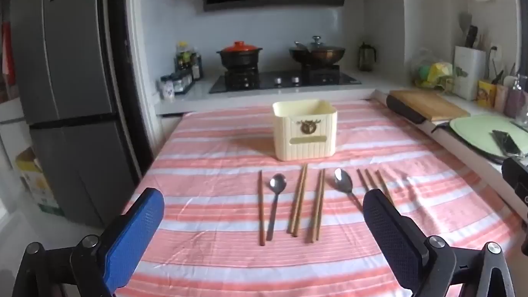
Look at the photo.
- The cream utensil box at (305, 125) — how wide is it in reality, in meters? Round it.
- My estimate is 0.16 meters.
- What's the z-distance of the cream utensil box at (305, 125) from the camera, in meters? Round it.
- Roughly 0.57 meters from the viewpoint.
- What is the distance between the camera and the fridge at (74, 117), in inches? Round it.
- Maybe 37 inches.
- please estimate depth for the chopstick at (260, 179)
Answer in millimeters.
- About 540 millimeters.
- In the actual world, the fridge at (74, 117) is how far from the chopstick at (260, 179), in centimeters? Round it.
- Approximately 104 centimeters.
